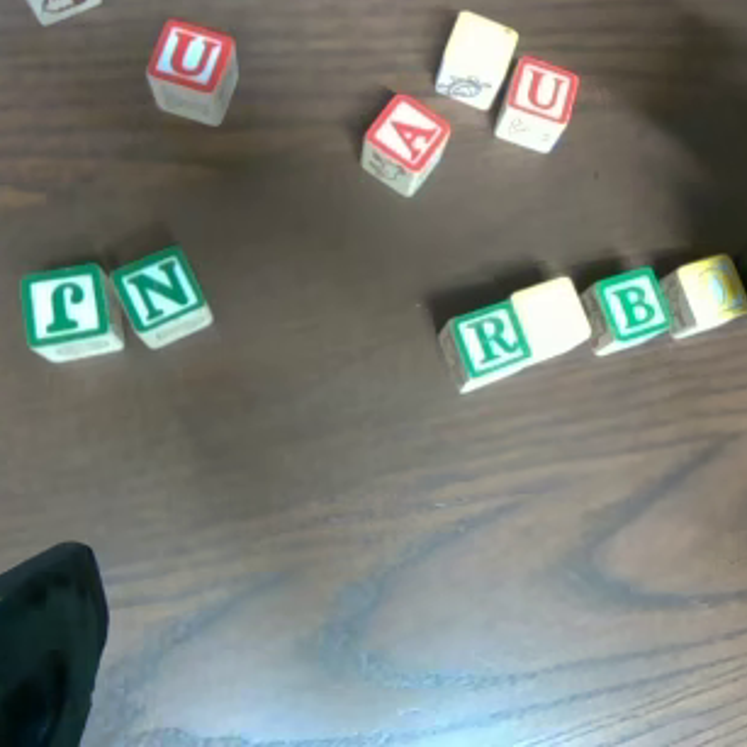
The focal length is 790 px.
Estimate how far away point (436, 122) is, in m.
0.361
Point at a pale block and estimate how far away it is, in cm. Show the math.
Position in the image: (482, 42)
Opposite edges: (460, 101), (491, 19)
Span in pixels = sqrt((491 - 460)^2 + (101 - 19)^2) = 88 px
Physical span: about 4.1 cm
Depth = focal length * physical span / span in pixels = 790 * 4.1 / 88 = 36.8 cm
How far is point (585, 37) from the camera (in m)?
0.427
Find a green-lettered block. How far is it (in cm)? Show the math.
Position in the image: (159, 293)
Opposite edges: (144, 257), (180, 337)
Span in pixels = sqrt((180 - 144)^2 + (337 - 257)^2) = 88 px
Physical span: about 3.6 cm
Depth = focal length * physical span / span in pixels = 790 * 3.6 / 88 = 32.3 cm
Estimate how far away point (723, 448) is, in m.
0.384
